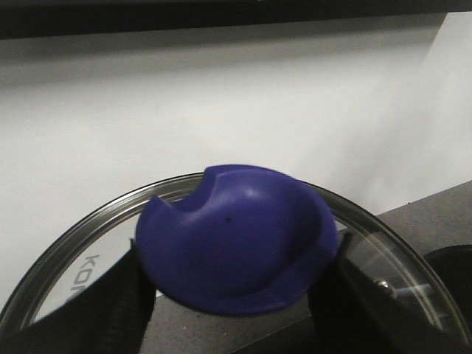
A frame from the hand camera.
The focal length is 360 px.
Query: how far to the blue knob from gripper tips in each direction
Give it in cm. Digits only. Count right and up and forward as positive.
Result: 0.1, 0.9, -0.4
